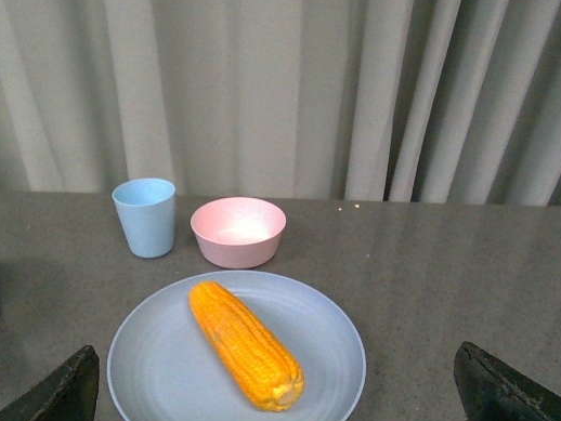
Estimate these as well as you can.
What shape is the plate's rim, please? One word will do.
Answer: Round
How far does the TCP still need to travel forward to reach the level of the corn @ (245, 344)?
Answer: Approx. 20 centimetres
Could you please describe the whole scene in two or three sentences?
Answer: A yellow corn cob lies on a pale round plate on a dark grey-brown surface, with a light blue cup and a pink bowl behind it. A light grey curtain hangs in the background. Dark gripper fingers are visible at the lower left and right edges.
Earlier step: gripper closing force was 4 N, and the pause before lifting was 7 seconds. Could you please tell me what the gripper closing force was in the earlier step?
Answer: 4 N
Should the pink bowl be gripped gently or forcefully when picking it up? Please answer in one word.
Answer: Gently
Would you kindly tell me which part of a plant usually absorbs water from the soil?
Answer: The roots
